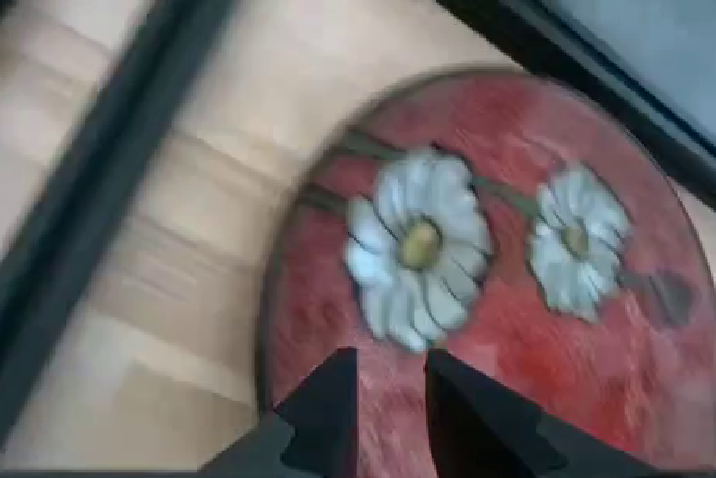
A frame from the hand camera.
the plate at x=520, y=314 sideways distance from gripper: Right: 0.061 metres
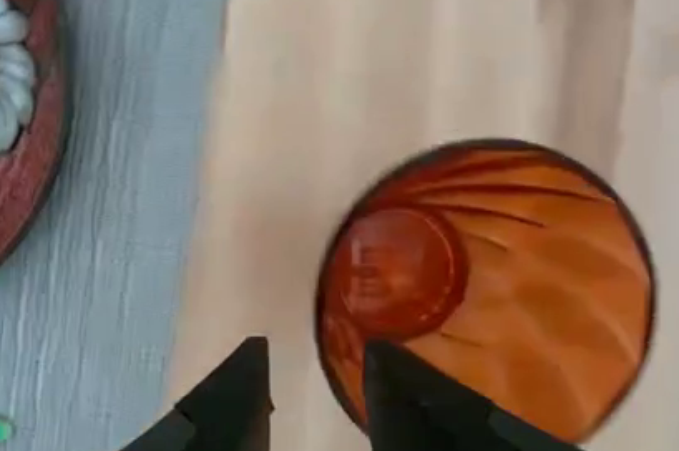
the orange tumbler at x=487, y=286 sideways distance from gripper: Right: 0.088 metres
